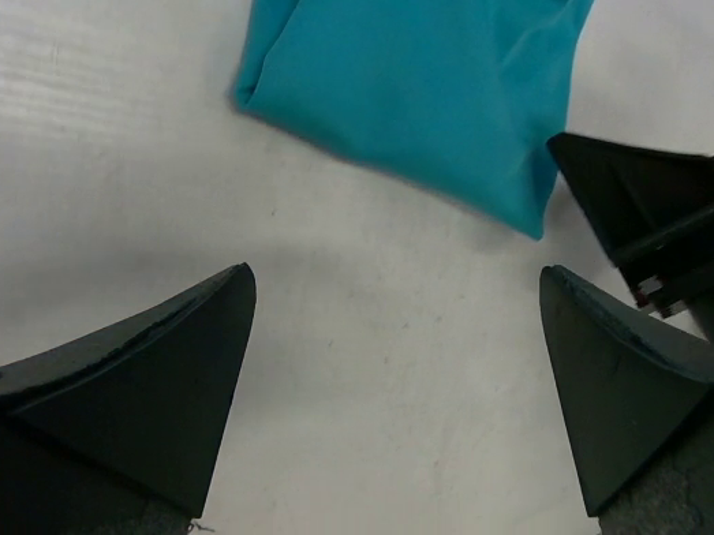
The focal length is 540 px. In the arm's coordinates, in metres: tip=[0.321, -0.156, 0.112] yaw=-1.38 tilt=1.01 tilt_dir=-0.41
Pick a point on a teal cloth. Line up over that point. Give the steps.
Teal cloth: at (421, 10)
Spot straight below the gripper: (249, 233)
Gap right in the image: about 0.073 m
Gap up in the image: about 0.098 m
Image right, in the arm's axes = (cos(yaw), sin(yaw)) = (cos(-1.38), sin(-1.38)) = (0.190, -0.982)
Image up, in the arm's axes = (-sin(yaw), cos(yaw)) = (0.982, 0.190)
Move = gap right * image right + gap up * image up = 0.073 * (0.190, -0.982) + 0.098 * (0.982, 0.190) = (0.110, -0.053) m
Target = tip + move = (0.321, -0.156) + (0.110, -0.053) = (0.431, -0.209) m
Length of the move = sqrt(0.110^2 + (-0.053)^2) = 0.122 m
Already lined up (within 0.02 m)? 0.122 >= 0.02, so no
